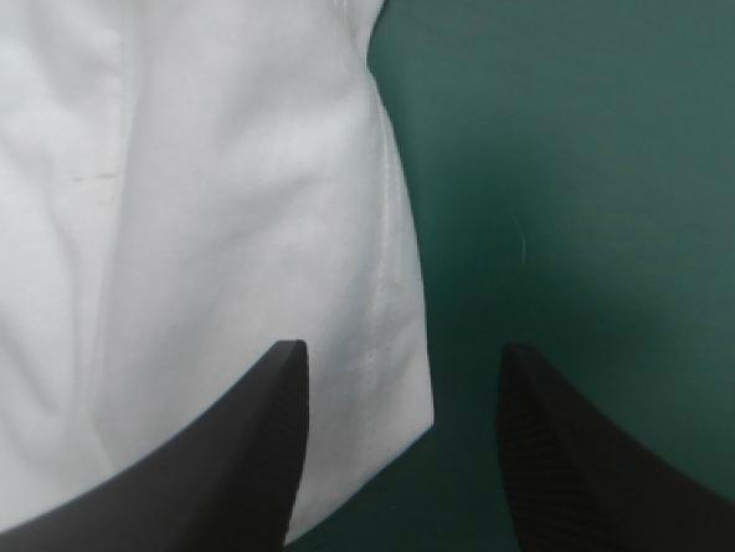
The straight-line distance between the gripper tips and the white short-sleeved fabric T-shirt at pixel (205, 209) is 77 millimeters.
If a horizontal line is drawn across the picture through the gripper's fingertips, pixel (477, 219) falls above it.
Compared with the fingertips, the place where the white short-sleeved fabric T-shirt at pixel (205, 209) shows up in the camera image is higher.
